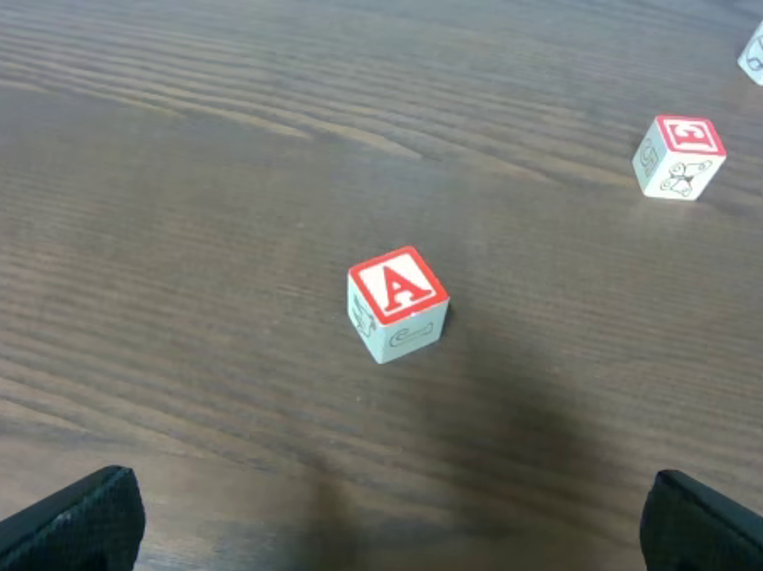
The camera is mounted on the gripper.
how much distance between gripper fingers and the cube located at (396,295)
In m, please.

0.117

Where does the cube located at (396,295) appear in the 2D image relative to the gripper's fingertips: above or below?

above

